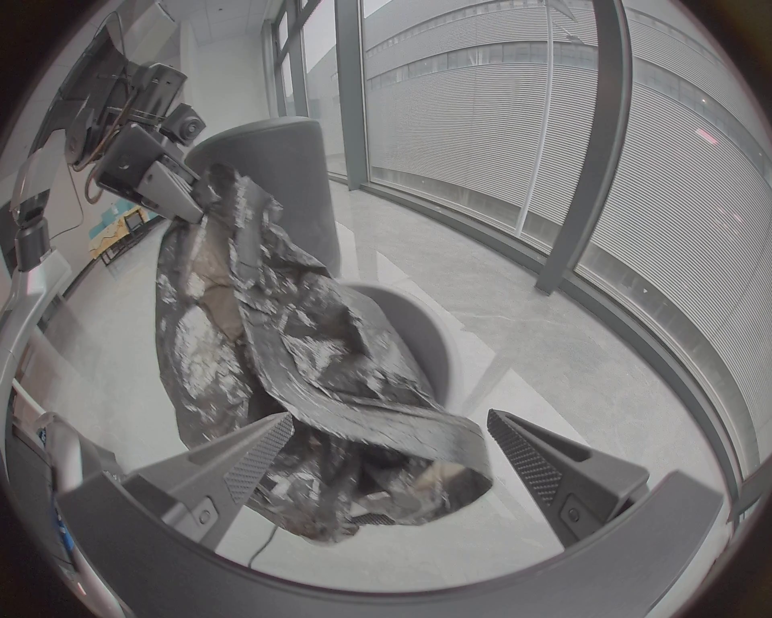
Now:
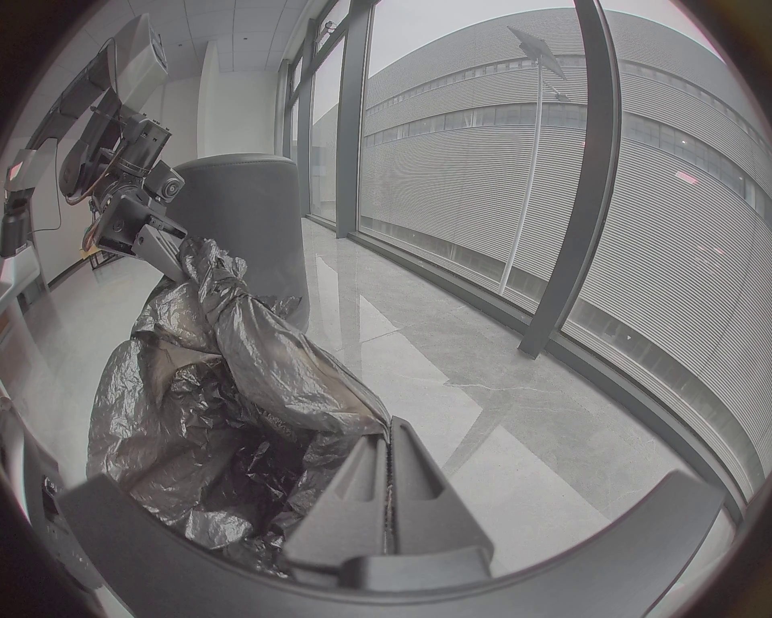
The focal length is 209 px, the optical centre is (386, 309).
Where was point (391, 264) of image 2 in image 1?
[407, 211]
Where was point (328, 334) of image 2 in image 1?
[361, 276]
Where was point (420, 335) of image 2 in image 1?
[440, 272]
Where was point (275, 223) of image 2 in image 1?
[313, 183]
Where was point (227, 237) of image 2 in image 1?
[278, 199]
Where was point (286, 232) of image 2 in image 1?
[322, 190]
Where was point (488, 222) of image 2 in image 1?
[498, 168]
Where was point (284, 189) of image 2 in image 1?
[317, 153]
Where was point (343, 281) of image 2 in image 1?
[365, 230]
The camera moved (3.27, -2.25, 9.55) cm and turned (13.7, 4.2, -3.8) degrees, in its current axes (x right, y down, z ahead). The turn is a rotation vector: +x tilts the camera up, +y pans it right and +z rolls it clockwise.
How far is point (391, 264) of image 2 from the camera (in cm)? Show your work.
Same point in image 1: (407, 211)
Lens distortion: small
With the camera's turn undone = (407, 211) rotated by (-13.7, -4.2, 3.8) degrees = (395, 268)
Parallax in x = 395 - 391 = 4 px, too small to triangulate
Estimated depth ≈ 105.2 cm
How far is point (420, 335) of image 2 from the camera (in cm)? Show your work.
Same point in image 1: (440, 272)
Lens distortion: small
With the camera's turn undone = (440, 272) rotated by (-13.7, -4.2, 3.8) degrees = (424, 326)
Parallax in y = 326 - 335 = -9 px, too small to triangulate
Estimated depth ≈ 58.4 cm
